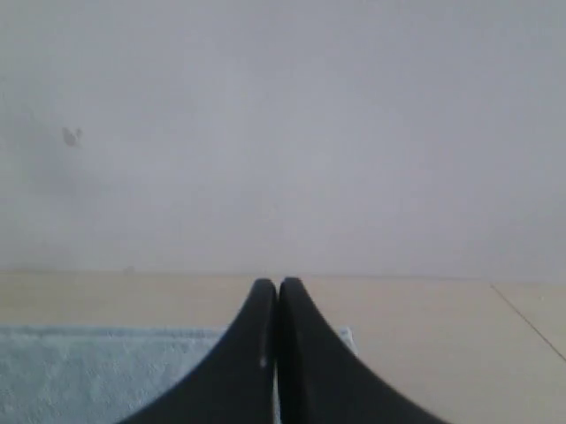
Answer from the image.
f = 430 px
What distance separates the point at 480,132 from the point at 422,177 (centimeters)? approximately 8.0 cm
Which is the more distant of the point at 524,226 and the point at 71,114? the point at 524,226
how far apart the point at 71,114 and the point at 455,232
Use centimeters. approximately 47.4 cm
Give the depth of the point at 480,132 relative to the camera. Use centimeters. approximately 50.0 cm
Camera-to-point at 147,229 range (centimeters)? approximately 53.9 cm
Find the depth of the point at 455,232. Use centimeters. approximately 55.3 cm
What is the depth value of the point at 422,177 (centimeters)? approximately 52.1 cm
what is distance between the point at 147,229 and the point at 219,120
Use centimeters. approximately 16.7 cm
